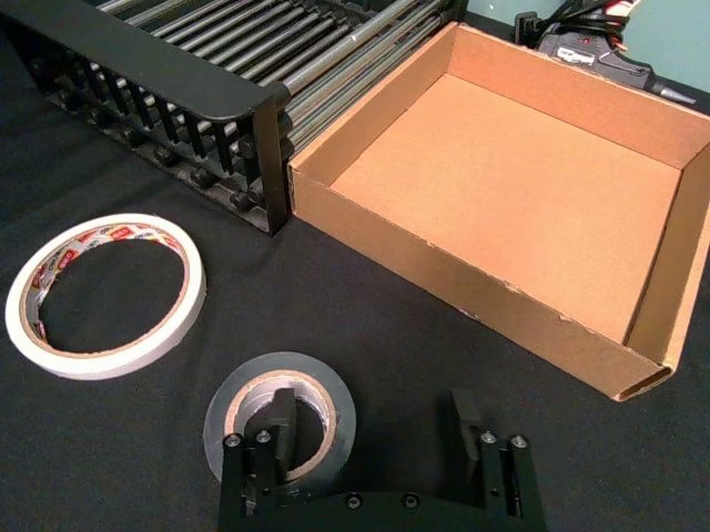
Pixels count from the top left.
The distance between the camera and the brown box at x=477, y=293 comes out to 0.211 m.
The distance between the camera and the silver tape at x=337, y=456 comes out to 0.174 m.
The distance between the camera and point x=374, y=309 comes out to 0.229 m.
